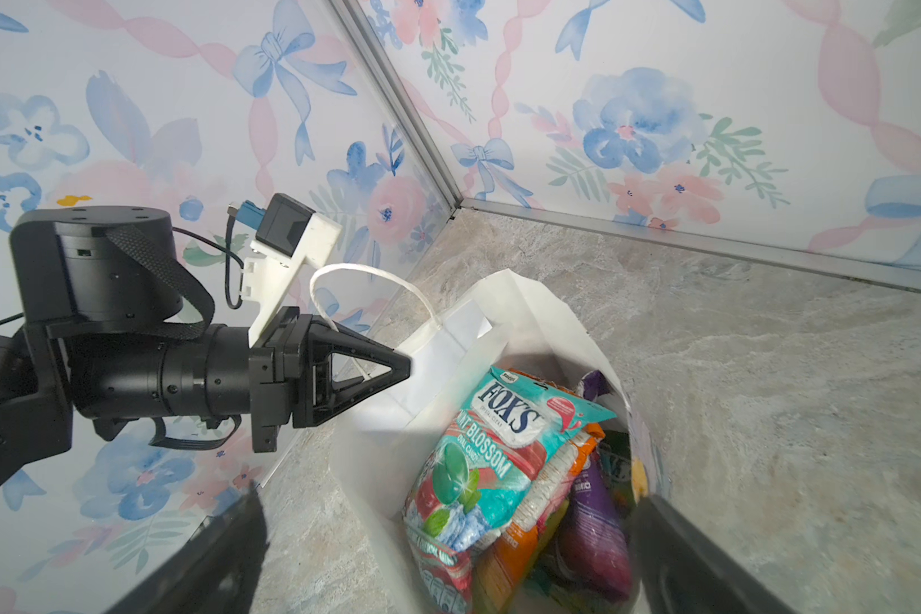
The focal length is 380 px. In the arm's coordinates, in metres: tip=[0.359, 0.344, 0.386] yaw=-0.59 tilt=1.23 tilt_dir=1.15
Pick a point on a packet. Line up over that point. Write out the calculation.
Packet: at (519, 418)
Going straight down, the gripper lands at: (599, 602)
Error right in the picture ≈ -0.016 m
Error up in the picture ≈ 0.089 m
Picture right, in the arm's axes = (cos(yaw), sin(yaw)) = (cos(-0.59), sin(-0.59)) = (0.831, -0.556)
Picture up, in the arm's axes = (-sin(yaw), cos(yaw)) = (0.556, 0.831)
Move = error right × picture right + error up × picture up = -0.016 × (0.831, -0.556) + 0.089 × (0.556, 0.831) = (0.036, 0.083) m
New position = tip + move = (0.359, 0.344) + (0.036, 0.083) = (0.395, 0.427) m
Length of the move = √(0.036² + 0.083²) = 0.090 m
Lined up already (within 0.02 m)? 0.090 ≥ 0.02, so no
